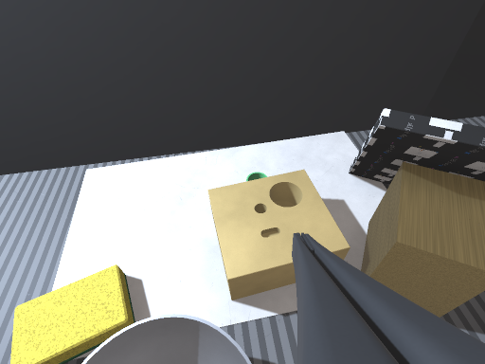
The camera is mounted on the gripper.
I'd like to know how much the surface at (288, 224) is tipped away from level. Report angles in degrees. 0°
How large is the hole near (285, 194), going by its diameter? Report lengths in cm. 4.3 cm
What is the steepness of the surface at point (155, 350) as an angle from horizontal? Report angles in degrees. 58°
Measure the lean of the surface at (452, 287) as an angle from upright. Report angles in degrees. 0°
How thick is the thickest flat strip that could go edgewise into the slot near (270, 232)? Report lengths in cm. 1.0 cm
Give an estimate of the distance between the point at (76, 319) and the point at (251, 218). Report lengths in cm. 21.7 cm
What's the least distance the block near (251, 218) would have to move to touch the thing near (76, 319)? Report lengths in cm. 11.1 cm
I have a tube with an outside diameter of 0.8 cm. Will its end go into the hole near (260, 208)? Yes
